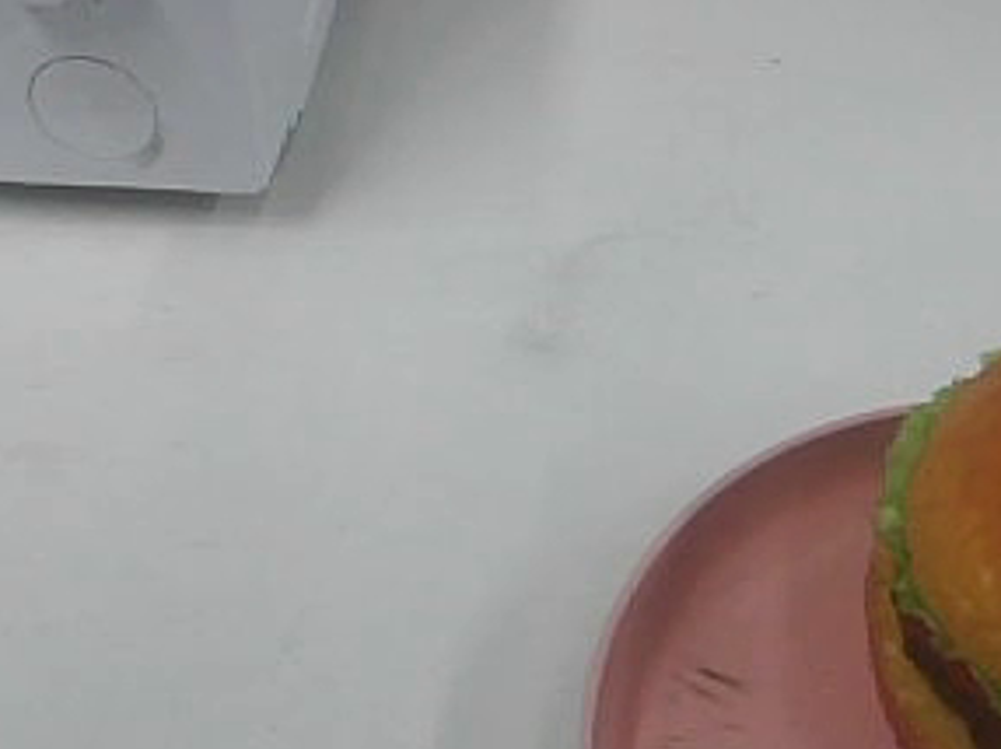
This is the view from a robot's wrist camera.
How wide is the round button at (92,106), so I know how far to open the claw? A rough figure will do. 3cm.
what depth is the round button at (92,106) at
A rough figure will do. 48cm.
